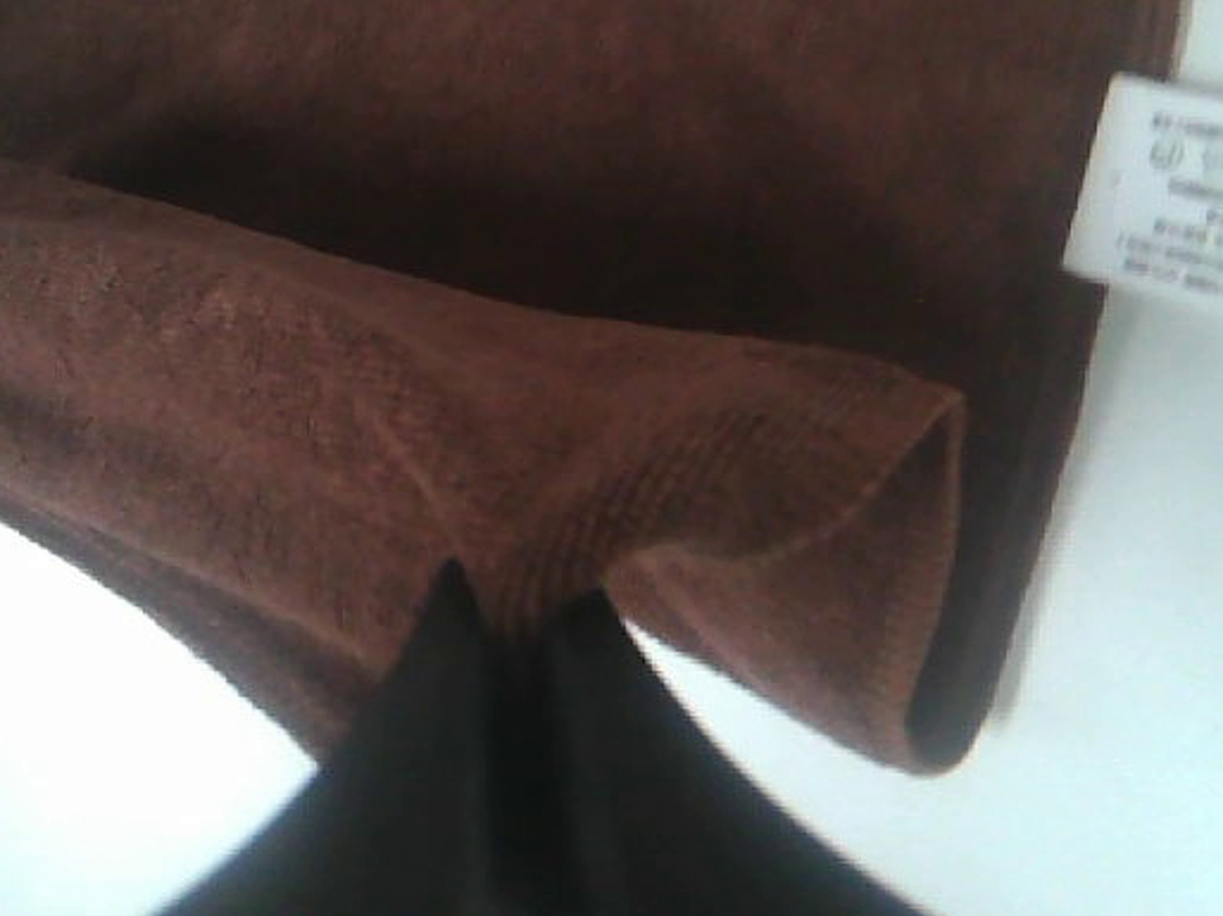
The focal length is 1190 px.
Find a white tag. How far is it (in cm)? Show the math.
Position in the image: (1188, 191)
Edge pixels: (1162, 300), (1217, 85)
Size in the image = sqrt((1217 - 1162)^2 + (300 - 85)^2) = 222 px
Actual size: about 2.8 cm
Depth = focal length * actual size / size in the image = 1190 * 2.8 / 222 = 15.0 cm
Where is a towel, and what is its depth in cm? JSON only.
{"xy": [529, 93], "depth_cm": 21.2}
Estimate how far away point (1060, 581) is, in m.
0.17
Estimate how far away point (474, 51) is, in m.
0.22
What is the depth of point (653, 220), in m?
0.20
